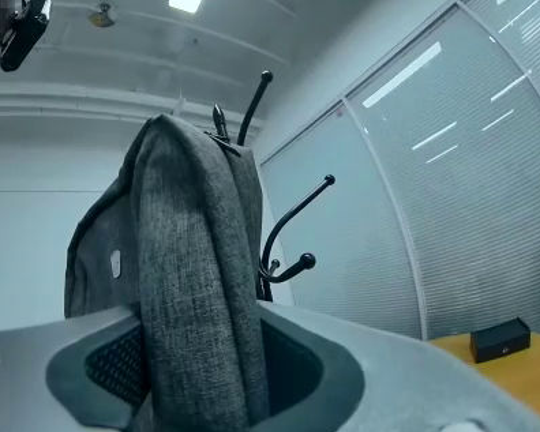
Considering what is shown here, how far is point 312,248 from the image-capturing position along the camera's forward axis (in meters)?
1.73

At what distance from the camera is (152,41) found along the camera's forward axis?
1316 mm

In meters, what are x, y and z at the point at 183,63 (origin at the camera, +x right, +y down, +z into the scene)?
(-0.745, -1.485, 1.559)

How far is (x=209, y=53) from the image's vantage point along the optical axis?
1728 mm

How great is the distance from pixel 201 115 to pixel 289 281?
1.70 metres

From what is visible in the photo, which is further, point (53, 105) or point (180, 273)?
point (53, 105)

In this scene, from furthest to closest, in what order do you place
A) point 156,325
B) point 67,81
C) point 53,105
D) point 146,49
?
point 146,49 > point 67,81 > point 53,105 > point 156,325

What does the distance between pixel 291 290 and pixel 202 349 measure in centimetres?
195.7

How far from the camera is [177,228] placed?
0.248 ft

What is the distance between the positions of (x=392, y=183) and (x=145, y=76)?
2.24 metres

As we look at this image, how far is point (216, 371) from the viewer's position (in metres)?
0.07

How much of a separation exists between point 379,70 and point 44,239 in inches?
103.52

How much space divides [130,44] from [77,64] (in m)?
0.53

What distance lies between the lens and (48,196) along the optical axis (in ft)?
3.15

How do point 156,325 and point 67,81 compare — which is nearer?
point 156,325

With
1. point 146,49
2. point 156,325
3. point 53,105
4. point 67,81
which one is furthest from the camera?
point 146,49

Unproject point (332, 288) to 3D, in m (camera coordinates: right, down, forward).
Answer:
(0.490, 0.549, 1.602)

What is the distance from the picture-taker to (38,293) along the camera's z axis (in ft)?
2.54

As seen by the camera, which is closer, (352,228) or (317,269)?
(352,228)

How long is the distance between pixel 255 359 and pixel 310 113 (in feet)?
6.07

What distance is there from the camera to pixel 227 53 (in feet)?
5.96

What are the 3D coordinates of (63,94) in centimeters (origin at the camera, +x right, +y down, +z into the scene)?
(-133.9, -84.3, 79.4)

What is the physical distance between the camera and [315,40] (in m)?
1.47
